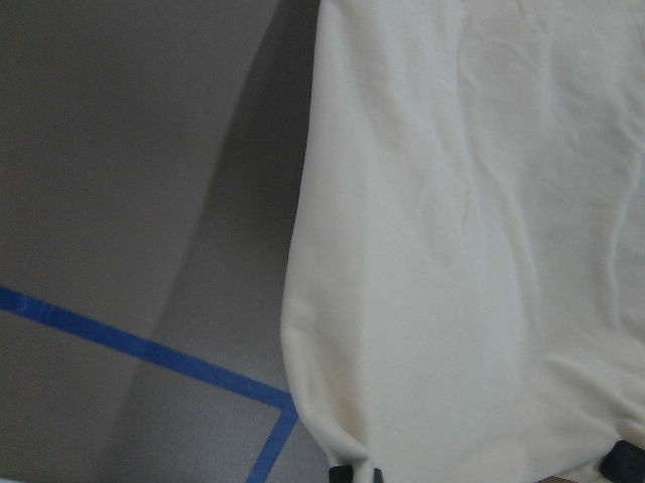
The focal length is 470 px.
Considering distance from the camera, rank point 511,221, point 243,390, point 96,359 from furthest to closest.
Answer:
point 511,221 → point 243,390 → point 96,359

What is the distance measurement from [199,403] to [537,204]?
0.214m

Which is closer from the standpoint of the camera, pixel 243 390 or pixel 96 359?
pixel 96 359

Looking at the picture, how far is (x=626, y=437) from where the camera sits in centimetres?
28.6

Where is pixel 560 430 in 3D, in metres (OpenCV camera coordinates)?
(0.138, 0.108, 0.272)

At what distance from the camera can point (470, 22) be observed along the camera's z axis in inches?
9.45

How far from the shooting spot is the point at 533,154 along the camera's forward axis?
26.3 cm

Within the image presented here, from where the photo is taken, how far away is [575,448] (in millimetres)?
274

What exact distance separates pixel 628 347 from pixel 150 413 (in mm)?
284

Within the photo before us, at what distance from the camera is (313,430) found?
0.506 ft

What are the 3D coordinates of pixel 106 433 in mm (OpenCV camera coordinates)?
(-103, 90, 223)

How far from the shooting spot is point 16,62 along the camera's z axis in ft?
0.631

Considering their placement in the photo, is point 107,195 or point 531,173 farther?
point 531,173

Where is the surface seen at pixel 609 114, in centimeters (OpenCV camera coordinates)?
(16.4, -7.5, 26.8)

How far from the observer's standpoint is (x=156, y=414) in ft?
0.747

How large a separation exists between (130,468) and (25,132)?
0.535ft

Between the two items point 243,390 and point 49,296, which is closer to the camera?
point 49,296

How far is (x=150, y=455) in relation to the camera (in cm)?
23.0

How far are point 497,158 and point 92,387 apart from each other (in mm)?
235

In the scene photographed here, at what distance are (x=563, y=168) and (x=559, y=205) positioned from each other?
22 millimetres

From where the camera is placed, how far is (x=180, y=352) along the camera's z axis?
0.227m

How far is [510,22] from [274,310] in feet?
0.636

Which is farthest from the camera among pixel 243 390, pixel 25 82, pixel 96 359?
pixel 243 390
